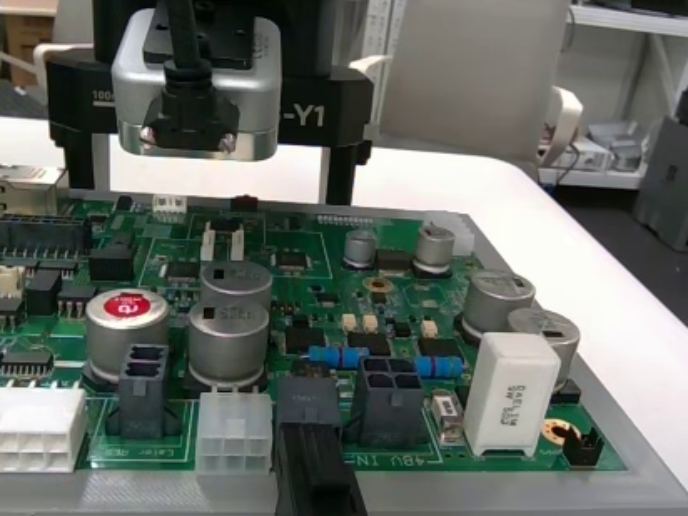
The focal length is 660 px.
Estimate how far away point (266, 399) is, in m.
0.13
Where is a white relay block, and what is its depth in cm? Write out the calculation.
Pixel: (510, 393)
Endpoints: (499, 448), (524, 334)
Size in the image = √((524 − 499)² + (448 − 334)²) = 117 px
Physical size ≈ 2.4 cm
Depth = focal length × physical size ÷ size in the image = 660 × 2.4 ÷ 117 = 13.5 cm
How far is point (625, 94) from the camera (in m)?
3.05
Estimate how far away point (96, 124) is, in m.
0.23
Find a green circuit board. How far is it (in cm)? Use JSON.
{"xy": [321, 284], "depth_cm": 19.8}
